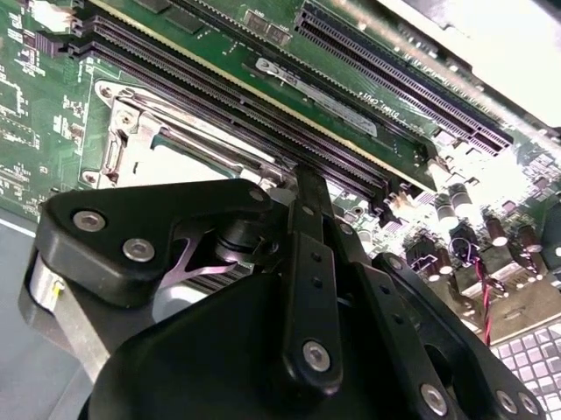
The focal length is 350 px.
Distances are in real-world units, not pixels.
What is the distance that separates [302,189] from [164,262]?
73 mm

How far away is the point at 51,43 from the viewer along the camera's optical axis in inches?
4.67

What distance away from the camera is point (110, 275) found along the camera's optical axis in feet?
0.223

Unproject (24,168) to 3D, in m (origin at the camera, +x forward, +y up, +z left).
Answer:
(0.189, 0.021, 0.141)

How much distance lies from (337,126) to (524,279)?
0.126m

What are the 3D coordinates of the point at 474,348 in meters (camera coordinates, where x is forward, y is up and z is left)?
(0.094, -0.039, -0.054)

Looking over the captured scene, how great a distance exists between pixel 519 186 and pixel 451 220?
0.031 meters

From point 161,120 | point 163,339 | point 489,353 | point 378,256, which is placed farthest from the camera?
point 161,120

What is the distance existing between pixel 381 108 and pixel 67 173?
0.164 metres

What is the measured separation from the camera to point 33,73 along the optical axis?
0.489 ft

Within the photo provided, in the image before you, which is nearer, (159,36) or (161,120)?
(159,36)

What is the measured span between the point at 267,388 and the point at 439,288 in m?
0.156

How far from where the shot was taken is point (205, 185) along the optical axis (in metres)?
0.105

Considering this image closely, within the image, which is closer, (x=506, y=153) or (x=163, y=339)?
(x=163, y=339)

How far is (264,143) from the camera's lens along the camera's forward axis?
0.152 meters

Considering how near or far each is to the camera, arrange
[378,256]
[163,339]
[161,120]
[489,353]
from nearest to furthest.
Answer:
[163,339], [489,353], [378,256], [161,120]

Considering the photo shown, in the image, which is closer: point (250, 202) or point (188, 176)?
point (250, 202)

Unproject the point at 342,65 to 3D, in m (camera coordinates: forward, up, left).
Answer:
(0.127, 0.052, -0.023)

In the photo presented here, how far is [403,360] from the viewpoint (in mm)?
72

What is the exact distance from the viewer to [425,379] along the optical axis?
0.230ft

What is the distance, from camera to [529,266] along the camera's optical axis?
163 mm

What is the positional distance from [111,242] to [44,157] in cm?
14.5

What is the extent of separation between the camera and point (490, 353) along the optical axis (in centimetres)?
9.5
